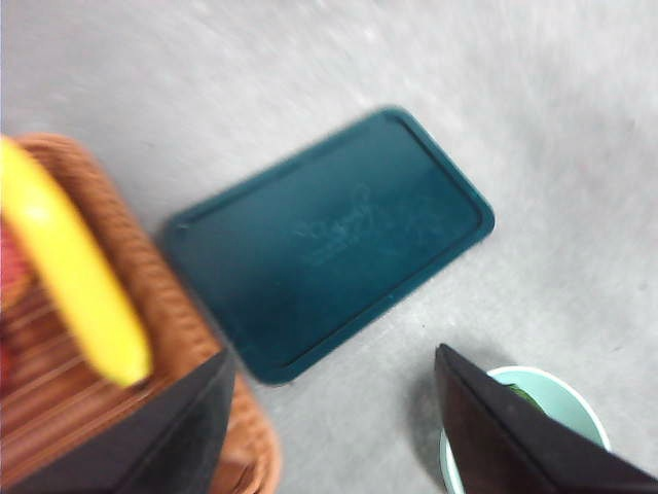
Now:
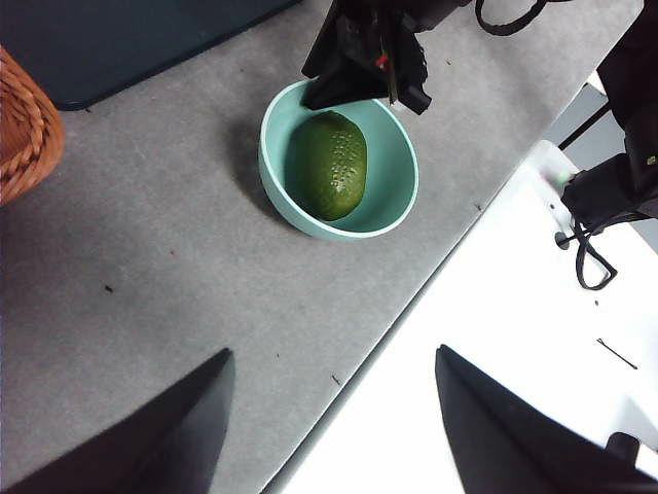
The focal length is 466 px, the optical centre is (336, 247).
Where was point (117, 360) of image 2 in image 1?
out of view
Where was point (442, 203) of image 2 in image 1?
hidden
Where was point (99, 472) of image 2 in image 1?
on the gripper
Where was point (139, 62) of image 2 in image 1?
[335, 331]
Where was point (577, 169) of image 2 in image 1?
out of view
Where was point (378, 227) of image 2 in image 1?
out of view
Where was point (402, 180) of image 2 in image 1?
hidden
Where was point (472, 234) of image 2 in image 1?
out of view
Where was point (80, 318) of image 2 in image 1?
out of view
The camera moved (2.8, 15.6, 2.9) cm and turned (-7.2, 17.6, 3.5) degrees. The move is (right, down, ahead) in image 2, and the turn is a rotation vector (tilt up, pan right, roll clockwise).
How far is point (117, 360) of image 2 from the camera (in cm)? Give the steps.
Same point in image 1: out of view, so can't triangulate
Depth by eye ≈ 27.3 cm
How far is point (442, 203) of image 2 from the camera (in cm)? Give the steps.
Same point in image 1: hidden, so can't triangulate
Depth by eye ≈ 42.5 cm
